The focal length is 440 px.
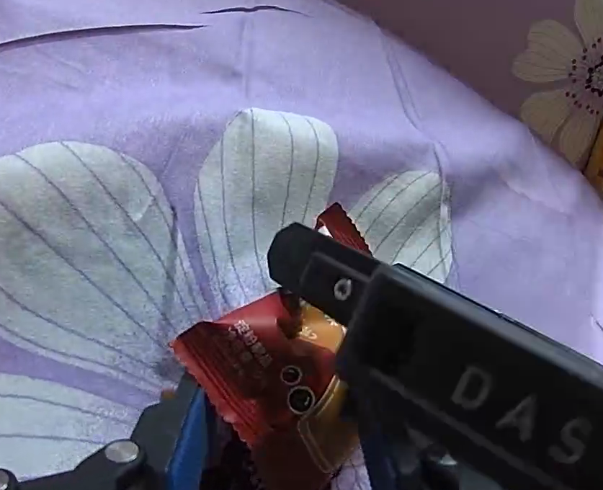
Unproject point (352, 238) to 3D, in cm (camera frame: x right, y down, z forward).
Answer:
(1.7, -0.2, 14.7)

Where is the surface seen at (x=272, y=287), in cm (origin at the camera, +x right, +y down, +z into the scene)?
(-0.9, 1.3, 13.9)

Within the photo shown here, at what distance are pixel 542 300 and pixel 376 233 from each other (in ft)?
0.414

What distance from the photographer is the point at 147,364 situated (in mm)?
109

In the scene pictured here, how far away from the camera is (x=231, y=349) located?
4.27 inches

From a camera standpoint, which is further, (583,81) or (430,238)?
(583,81)

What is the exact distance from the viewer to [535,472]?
0.138ft

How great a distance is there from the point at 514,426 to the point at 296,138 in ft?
0.448

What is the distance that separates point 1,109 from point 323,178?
11.8 cm

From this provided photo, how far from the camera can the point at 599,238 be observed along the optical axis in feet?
1.066

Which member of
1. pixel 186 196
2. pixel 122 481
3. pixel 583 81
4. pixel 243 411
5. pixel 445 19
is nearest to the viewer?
pixel 122 481

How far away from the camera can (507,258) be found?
0.736ft

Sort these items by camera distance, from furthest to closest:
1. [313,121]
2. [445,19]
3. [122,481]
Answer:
[445,19] → [313,121] → [122,481]

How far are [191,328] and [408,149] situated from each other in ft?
0.472

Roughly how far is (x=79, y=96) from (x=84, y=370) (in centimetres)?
8.9

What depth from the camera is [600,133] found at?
415 mm

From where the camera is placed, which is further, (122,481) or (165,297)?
(165,297)

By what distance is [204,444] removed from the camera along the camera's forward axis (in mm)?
100

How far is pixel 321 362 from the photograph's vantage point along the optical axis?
0.368 ft

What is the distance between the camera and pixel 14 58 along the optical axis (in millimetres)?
121

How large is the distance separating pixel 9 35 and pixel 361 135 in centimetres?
15.2

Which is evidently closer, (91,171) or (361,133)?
(91,171)

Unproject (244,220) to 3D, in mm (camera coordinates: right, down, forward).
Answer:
(-19, -8, 143)
